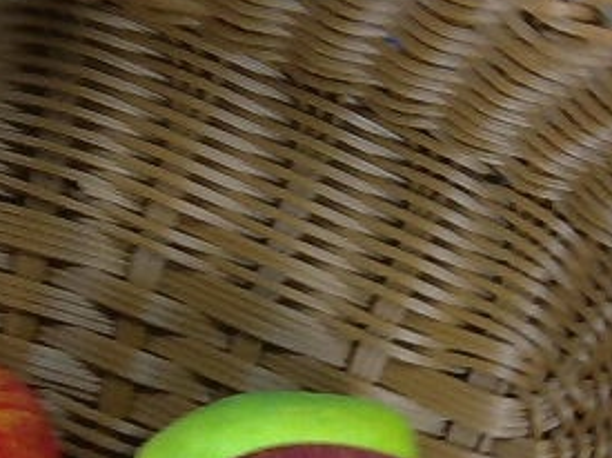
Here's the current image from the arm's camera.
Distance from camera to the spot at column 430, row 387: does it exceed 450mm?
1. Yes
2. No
2
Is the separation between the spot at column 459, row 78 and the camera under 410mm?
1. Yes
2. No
1
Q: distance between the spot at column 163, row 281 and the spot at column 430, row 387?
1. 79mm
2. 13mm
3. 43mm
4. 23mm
1
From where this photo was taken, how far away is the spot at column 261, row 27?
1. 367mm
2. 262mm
2
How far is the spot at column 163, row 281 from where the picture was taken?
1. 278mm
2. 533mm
1
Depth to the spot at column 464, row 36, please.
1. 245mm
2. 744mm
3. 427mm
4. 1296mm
1
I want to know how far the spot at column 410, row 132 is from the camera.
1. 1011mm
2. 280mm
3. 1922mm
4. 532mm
2
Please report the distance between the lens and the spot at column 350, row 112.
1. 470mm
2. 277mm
2
